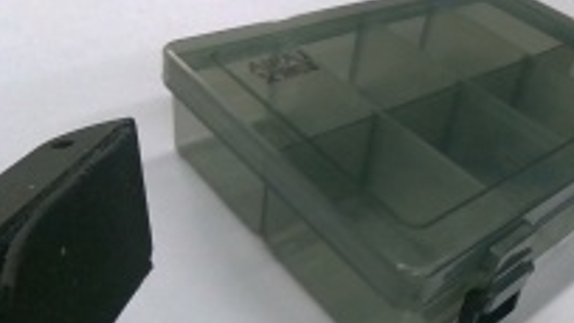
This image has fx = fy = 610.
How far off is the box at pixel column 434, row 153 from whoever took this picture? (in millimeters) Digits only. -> 199
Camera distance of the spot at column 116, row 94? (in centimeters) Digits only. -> 28.2
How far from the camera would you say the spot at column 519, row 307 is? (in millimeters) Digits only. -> 204
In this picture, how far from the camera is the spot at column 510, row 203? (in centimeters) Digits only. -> 17.9
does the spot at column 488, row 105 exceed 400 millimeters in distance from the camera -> No
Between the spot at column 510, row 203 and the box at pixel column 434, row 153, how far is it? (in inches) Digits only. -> 1.2
